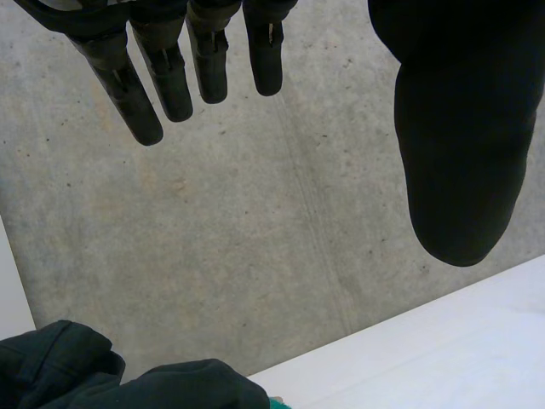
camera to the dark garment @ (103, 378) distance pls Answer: 11.6 inches
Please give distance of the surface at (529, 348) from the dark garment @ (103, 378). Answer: 22.0 inches
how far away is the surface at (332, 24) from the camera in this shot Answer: 29.3 inches
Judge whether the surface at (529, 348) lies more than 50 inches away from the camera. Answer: no
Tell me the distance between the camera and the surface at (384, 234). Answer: 29.3 inches
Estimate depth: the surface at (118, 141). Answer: 25.7 inches
